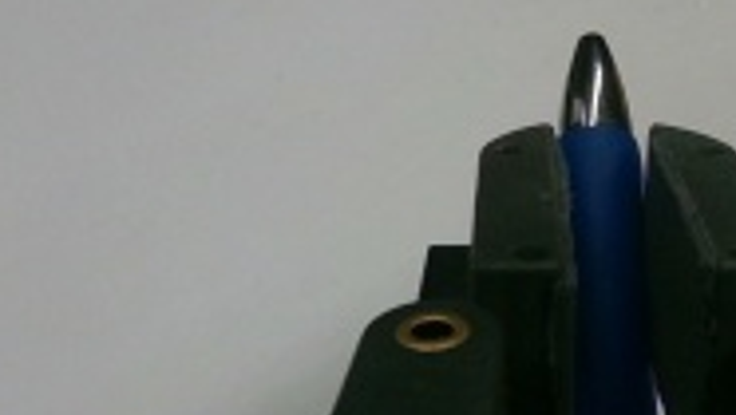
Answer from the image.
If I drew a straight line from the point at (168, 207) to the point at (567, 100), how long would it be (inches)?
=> Somewhere around 5.2 in.
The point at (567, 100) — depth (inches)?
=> It's roughly 4.0 in from the lens.
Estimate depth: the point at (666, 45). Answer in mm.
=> Looks like 256 mm.
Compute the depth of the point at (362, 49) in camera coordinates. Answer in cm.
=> 25.4 cm.
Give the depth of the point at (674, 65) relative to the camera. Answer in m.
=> Maybe 0.249 m.
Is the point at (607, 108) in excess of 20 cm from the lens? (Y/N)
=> N
